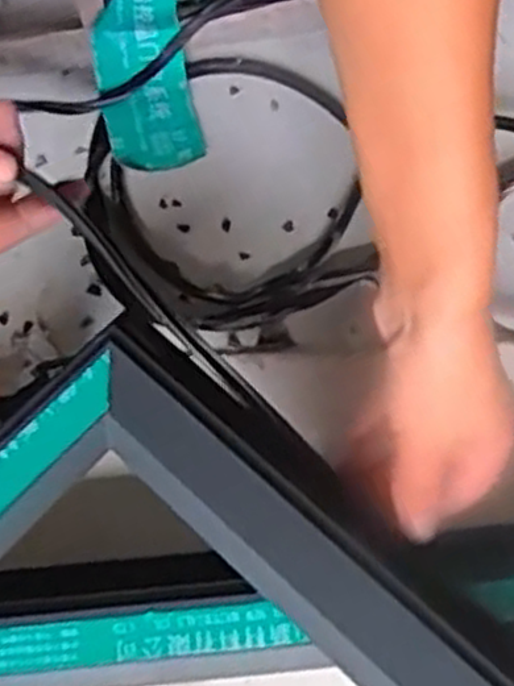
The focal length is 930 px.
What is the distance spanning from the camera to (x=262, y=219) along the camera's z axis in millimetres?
639

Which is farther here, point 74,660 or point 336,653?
point 74,660

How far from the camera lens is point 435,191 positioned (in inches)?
14.43

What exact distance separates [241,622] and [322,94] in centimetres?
38.2

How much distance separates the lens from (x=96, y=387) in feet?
1.451

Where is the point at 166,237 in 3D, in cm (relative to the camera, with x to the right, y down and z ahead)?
(-6.1, -7.2, 62.8)

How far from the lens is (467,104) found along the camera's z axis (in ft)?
1.157

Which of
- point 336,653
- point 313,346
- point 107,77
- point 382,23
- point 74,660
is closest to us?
point 382,23

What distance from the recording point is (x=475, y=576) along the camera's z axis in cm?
47.4

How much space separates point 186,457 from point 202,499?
0.066ft

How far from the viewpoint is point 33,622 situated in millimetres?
467

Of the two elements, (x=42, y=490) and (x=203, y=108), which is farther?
(x=203, y=108)

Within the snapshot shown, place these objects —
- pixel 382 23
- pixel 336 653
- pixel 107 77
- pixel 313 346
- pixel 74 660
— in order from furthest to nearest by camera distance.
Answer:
pixel 107 77
pixel 313 346
pixel 74 660
pixel 336 653
pixel 382 23

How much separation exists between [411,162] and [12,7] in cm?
47.1

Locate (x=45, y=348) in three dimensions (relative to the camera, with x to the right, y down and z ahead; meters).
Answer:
(-0.134, 0.002, 0.599)

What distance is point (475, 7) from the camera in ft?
1.107

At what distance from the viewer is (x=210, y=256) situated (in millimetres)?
624

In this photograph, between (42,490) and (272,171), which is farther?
(272,171)

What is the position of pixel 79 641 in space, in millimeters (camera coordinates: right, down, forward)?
(-83, 139, 465)

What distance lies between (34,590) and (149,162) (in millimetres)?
300

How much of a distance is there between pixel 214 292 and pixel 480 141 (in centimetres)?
27.8

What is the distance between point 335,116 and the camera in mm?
667

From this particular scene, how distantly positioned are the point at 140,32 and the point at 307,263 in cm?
21.5
